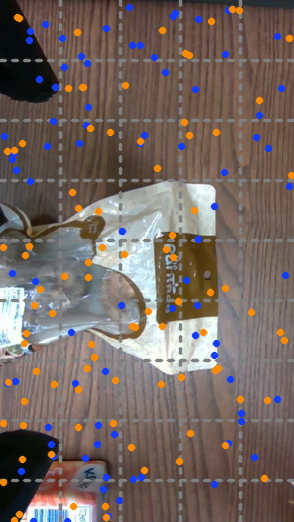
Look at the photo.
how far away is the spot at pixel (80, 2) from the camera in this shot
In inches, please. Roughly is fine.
10 inches
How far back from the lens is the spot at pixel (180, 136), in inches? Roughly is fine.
10 inches
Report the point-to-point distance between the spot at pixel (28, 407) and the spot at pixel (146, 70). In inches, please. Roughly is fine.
12 inches
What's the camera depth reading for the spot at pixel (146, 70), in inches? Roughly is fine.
10 inches
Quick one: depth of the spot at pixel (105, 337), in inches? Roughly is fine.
10 inches
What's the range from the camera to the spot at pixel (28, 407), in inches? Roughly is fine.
10 inches
